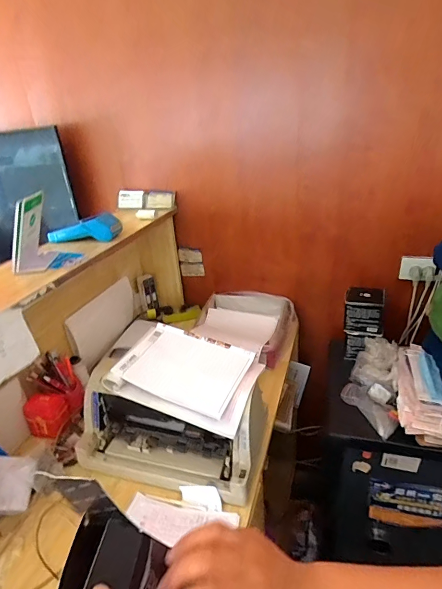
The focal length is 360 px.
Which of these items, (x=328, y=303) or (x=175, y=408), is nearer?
(x=175, y=408)

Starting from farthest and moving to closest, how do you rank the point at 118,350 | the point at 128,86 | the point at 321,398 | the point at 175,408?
the point at 321,398 → the point at 128,86 → the point at 118,350 → the point at 175,408

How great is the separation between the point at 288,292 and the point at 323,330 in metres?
0.173

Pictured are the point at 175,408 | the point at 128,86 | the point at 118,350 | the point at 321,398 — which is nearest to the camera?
the point at 175,408

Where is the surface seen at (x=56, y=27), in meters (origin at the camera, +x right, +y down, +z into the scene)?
(-0.493, -0.802, 1.098)

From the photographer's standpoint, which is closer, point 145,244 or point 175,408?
point 175,408

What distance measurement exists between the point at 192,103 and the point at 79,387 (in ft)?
2.824

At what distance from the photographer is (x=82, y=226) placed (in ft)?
3.075

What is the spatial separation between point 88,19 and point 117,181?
452 millimetres

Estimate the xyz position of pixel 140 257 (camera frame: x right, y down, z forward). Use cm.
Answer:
(-28.7, -13.0, 128.1)

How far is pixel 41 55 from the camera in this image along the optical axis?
1161mm

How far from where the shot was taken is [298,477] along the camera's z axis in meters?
1.498

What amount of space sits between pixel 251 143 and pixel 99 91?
530 millimetres

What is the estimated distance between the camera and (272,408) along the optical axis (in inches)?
38.94

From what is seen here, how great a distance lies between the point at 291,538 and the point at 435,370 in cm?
82.0

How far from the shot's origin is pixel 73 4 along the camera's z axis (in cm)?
104.4

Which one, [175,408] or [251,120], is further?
[251,120]

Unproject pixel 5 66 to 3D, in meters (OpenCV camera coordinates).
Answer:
(-0.719, -0.761, 1.215)

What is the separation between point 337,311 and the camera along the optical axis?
1.220 meters

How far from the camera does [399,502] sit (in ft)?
2.791

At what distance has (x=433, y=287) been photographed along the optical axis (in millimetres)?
1065

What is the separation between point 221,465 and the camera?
709mm

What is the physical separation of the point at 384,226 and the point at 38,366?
3.430 ft
